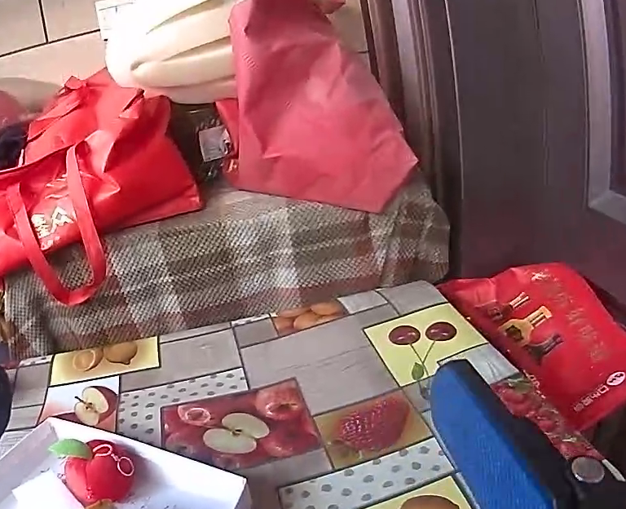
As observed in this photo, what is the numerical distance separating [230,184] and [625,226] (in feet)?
2.130

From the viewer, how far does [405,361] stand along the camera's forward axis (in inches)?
22.75

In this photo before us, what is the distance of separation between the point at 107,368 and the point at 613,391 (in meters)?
0.696

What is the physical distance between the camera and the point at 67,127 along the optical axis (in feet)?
2.230

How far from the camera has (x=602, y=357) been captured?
2.136 feet

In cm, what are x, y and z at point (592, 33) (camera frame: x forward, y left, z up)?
(59.4, -42.0, 30.0)

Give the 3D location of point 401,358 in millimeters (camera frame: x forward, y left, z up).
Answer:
(584, -107, -123)

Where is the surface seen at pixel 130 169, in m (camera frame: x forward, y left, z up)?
(0.684, 0.261, 0.122)

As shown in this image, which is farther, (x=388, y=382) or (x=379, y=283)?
(x=379, y=283)

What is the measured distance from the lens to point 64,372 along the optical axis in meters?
0.617

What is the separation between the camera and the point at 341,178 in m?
0.710

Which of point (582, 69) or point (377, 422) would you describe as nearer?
point (377, 422)

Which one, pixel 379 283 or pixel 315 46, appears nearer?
pixel 315 46

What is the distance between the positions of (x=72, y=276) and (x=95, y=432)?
1.083ft

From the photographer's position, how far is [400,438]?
1.553 feet

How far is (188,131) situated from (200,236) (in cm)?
22.9

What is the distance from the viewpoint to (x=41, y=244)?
0.666 meters

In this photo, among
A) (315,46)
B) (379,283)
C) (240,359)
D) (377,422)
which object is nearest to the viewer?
(377,422)

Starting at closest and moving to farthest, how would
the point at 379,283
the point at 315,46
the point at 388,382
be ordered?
the point at 388,382 → the point at 315,46 → the point at 379,283

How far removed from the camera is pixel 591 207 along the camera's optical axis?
0.708 meters

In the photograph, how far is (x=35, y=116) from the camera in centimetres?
79.2

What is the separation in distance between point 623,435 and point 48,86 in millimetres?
1191

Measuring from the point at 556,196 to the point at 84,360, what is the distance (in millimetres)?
786
